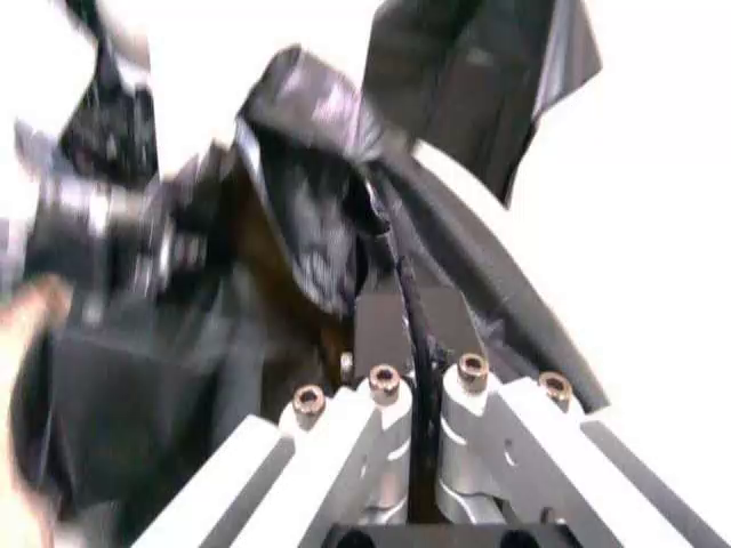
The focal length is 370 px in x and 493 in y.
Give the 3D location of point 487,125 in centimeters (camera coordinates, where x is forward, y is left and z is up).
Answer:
(38.3, -13.2, 11.7)

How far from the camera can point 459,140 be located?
0.40m

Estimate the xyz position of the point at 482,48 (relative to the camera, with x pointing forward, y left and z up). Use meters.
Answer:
(0.367, -0.122, 0.170)

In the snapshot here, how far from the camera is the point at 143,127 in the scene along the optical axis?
86.7 centimetres

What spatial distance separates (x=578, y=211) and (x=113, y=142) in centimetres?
92.2

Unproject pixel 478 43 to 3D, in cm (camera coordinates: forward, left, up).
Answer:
(36.8, -11.8, 17.3)

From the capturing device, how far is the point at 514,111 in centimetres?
36.6

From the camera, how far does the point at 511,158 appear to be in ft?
1.24

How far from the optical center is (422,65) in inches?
15.65

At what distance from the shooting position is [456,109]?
394mm

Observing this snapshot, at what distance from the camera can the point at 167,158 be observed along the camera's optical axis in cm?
76.5

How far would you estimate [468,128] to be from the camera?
1.288ft

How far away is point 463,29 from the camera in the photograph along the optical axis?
0.37 meters

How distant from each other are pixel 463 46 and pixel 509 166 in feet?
0.34
